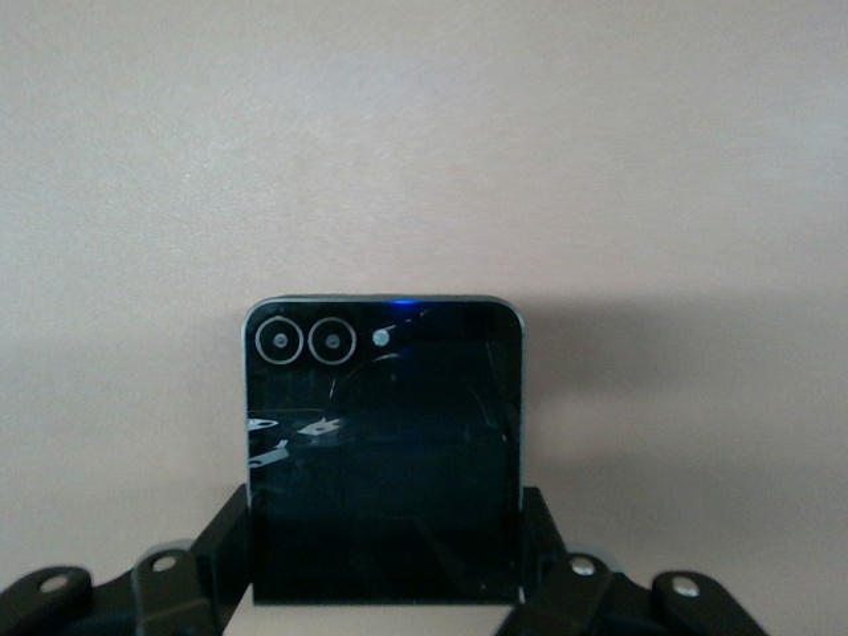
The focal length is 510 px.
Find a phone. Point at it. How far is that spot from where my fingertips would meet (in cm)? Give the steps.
Where the fingertips would meet: pixel (393, 506), depth ≈ 16.4 cm
Phone: pixel (384, 398), depth ≈ 13.5 cm
Forward = object depth - fingertip depth = 13.5 - 16.4 = -2.9 cm
Right of the fingertips ≈ 0.0 cm
Down from the fingertips ≈ -3.9 cm
Distance = sqrt(forward^2 + right^2 + down^2) = sqrt((-2.9)^2 + 0.0^2 + (-3.9)^2) = 4.9 cm
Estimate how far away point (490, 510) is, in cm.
13.8
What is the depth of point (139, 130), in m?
0.16
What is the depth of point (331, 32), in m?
0.16
